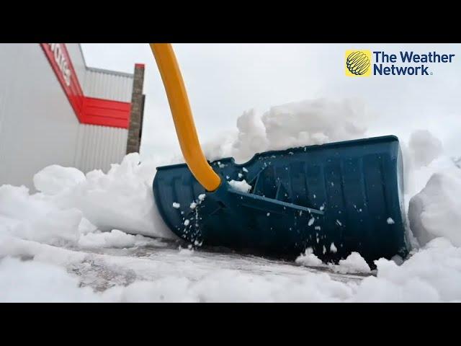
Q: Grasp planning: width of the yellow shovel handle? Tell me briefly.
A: 0.034 m
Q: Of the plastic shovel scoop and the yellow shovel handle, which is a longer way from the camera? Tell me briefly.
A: That would be the plastic shovel scoop.
